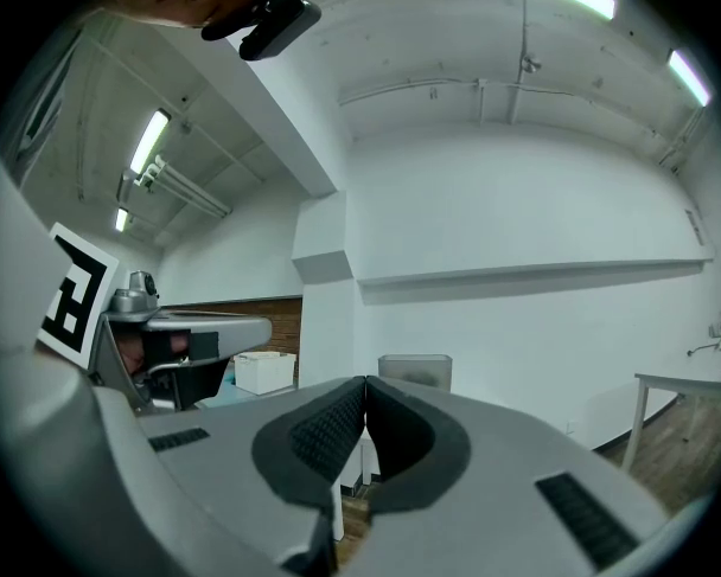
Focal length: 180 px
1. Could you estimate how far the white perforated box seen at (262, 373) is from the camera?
The white perforated box seen at (262, 373) sits about 86.9 cm away.
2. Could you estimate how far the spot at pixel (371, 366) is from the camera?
The spot at pixel (371, 366) sits about 113.6 cm away.
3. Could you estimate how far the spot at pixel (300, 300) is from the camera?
The spot at pixel (300, 300) sits about 148.9 cm away.
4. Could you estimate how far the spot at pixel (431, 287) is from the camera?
The spot at pixel (431, 287) sits about 113.6 cm away.
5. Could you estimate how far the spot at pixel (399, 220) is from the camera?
The spot at pixel (399, 220) sits about 117.0 cm away.
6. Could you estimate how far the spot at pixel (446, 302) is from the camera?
The spot at pixel (446, 302) sits about 107.7 cm away.
